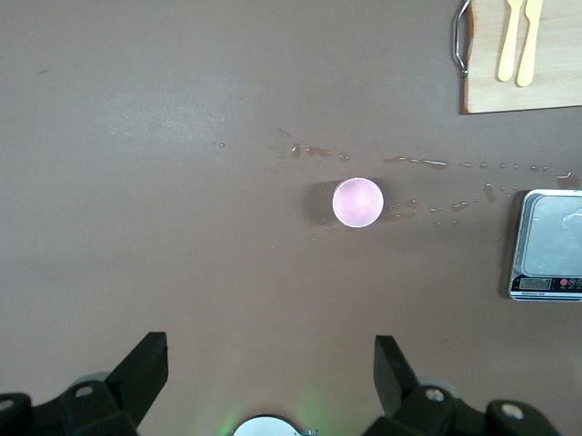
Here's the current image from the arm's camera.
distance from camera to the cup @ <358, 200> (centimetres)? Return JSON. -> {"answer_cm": 58.8}
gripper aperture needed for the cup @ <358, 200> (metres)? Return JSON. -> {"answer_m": 0.081}
